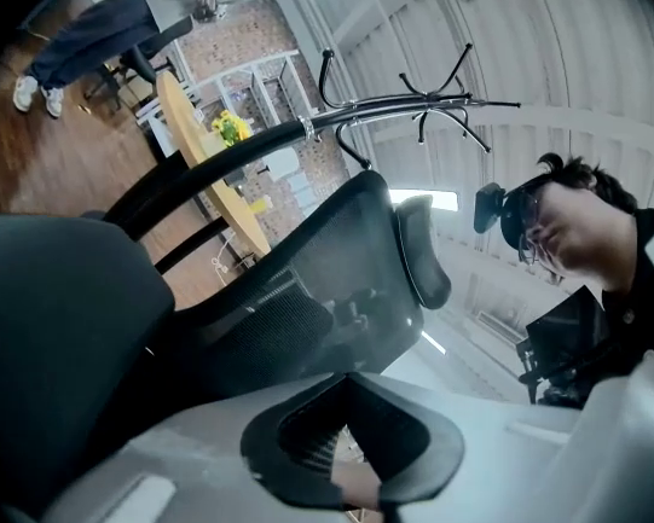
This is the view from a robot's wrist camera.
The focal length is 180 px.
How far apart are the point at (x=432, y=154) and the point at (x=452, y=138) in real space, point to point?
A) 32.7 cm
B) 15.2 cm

A)

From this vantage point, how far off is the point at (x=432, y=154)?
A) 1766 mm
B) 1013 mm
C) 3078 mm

A)

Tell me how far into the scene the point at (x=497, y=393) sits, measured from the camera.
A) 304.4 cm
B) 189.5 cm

B)

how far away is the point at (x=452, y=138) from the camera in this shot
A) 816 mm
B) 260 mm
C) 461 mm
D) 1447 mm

D)

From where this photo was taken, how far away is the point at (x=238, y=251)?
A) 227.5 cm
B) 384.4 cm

A)

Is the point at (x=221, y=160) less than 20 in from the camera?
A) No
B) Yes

B)

